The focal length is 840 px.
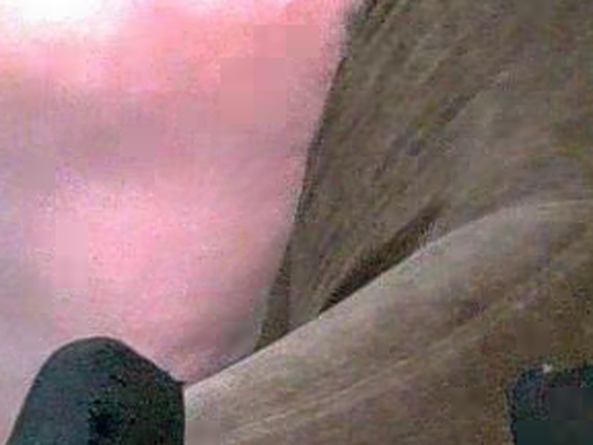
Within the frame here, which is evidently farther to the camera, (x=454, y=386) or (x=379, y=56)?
(x=379, y=56)

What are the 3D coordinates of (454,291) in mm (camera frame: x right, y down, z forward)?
(59, 26, 313)

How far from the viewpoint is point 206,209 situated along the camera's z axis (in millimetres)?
411

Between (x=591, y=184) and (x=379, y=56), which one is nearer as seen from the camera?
(x=591, y=184)

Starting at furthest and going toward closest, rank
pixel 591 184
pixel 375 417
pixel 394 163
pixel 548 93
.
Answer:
1. pixel 394 163
2. pixel 548 93
3. pixel 591 184
4. pixel 375 417

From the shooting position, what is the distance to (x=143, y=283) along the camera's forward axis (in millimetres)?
414

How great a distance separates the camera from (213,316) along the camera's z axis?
1.438ft

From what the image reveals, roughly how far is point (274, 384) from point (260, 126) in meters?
0.145

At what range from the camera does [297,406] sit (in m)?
0.286

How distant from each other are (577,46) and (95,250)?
262mm

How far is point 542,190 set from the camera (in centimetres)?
35.7

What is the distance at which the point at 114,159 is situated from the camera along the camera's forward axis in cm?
38.8

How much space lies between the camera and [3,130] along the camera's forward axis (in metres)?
0.373

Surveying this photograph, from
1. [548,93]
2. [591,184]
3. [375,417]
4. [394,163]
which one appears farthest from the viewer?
[394,163]

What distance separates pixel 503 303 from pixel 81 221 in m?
0.204

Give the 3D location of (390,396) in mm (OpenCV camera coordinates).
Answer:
(32, 59, 279)

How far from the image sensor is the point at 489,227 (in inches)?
13.80

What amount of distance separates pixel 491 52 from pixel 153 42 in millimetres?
212

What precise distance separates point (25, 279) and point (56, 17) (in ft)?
0.406

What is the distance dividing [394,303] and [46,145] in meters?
0.174

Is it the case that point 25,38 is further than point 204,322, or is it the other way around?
point 204,322

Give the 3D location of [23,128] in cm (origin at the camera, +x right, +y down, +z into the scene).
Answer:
(-12.2, -4.1, 37.5)

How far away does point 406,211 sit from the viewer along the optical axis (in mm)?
469
